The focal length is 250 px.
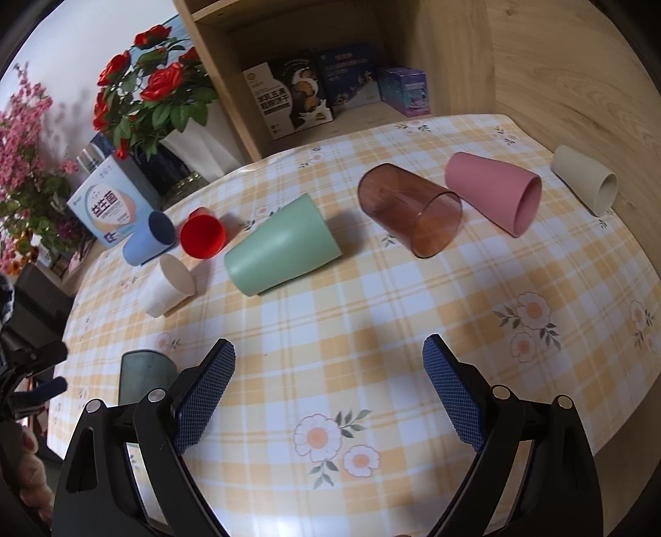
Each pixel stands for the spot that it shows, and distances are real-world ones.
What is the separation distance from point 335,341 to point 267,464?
0.123 metres

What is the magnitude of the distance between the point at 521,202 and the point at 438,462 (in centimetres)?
27.2

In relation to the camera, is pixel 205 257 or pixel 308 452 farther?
pixel 205 257

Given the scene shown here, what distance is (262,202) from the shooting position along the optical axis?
0.383 metres

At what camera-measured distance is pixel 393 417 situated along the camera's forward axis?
163 mm

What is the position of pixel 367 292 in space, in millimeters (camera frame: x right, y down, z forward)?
(38, 16, 235)

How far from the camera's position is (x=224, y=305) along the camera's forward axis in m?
0.276

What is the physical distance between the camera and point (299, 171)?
411 mm

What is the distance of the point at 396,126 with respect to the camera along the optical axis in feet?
1.422

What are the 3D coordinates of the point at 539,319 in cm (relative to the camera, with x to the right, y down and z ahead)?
(18.7, 3.9, 16.4)

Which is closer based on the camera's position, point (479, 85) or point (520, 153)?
point (520, 153)

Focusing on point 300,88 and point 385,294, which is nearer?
point 385,294

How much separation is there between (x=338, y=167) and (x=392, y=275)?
0.231 metres

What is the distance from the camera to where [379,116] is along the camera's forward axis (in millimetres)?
548

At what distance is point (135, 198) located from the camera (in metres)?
0.535

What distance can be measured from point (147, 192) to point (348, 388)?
0.713m

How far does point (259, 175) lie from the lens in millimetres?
434

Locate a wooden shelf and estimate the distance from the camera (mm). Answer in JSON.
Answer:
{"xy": [358, 117], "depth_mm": 572}
